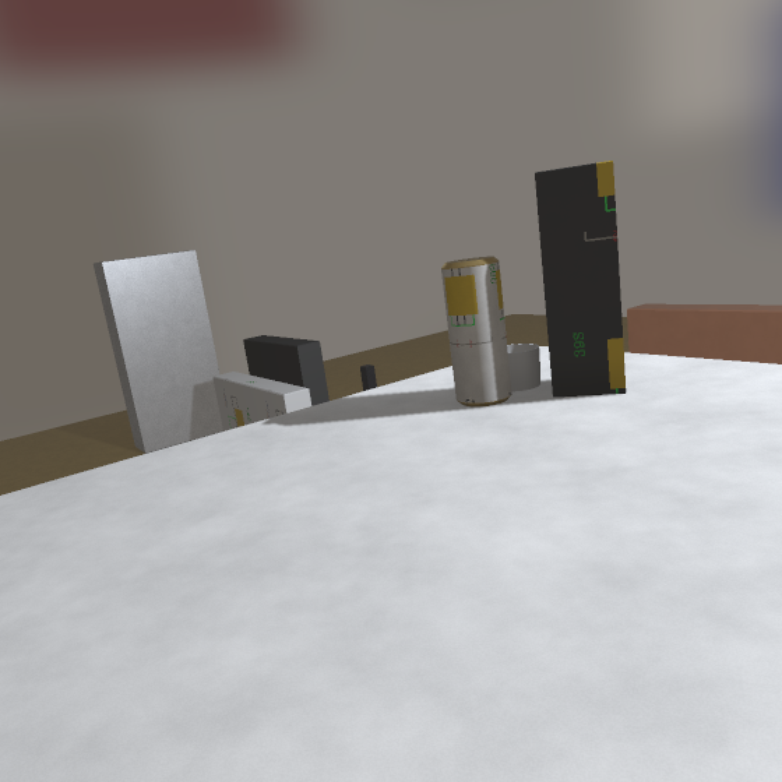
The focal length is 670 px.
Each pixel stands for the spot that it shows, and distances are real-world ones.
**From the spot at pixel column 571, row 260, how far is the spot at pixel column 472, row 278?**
87 mm

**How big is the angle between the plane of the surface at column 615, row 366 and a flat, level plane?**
90 degrees

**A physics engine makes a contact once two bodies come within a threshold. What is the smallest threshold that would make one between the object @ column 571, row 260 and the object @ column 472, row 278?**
38 mm

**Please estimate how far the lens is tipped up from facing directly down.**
77 degrees

